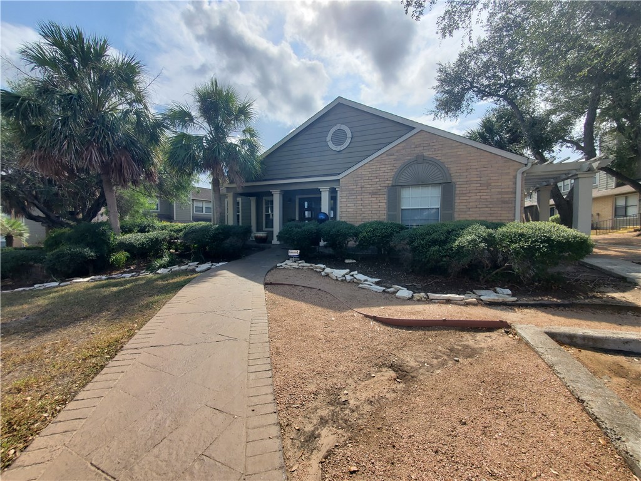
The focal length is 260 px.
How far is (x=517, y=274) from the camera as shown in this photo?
555 cm

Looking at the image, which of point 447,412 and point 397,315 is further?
point 397,315

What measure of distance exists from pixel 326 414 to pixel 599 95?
16.4 metres

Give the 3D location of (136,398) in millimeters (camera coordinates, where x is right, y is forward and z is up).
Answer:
(-1602, 2287, -1373)

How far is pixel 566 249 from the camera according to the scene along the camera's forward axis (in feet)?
16.9

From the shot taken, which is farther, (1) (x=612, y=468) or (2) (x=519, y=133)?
(2) (x=519, y=133)

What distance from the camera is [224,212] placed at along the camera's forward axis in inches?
626

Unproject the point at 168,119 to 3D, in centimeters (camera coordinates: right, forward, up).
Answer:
(-610, 1054, 482)

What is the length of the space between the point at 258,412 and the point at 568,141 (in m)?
20.6

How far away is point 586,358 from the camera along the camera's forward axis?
3135mm

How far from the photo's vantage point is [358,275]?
21.4 ft

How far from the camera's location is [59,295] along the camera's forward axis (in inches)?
243

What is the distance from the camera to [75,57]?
8.74m

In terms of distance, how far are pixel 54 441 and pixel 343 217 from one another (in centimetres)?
873

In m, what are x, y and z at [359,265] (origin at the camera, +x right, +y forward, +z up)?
(1.14, 7.64, -0.72)

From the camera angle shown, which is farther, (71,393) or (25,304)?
(25,304)

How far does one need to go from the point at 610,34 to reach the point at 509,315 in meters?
11.0

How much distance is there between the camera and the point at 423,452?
71.5 inches

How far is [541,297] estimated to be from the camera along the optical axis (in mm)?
5137

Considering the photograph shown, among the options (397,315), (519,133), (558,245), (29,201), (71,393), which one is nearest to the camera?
(71,393)

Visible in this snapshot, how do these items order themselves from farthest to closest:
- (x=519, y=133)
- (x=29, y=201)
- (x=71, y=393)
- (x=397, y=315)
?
(x=519, y=133) > (x=29, y=201) > (x=397, y=315) > (x=71, y=393)

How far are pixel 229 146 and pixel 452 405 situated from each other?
11175 millimetres

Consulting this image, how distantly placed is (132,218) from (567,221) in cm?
2487
